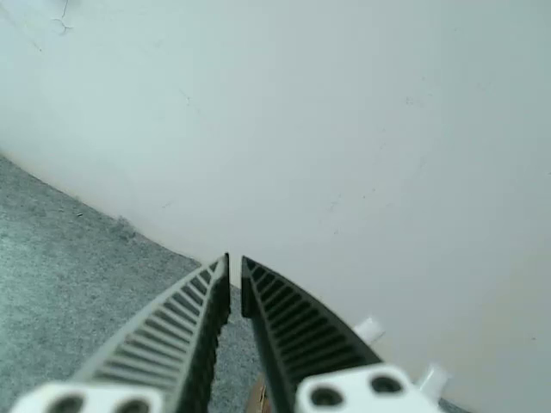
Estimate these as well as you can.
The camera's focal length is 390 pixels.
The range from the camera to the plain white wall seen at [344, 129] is 41.7 cm.
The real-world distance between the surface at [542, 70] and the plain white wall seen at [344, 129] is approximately 18.4 cm.
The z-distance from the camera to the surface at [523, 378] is 46.3 cm.
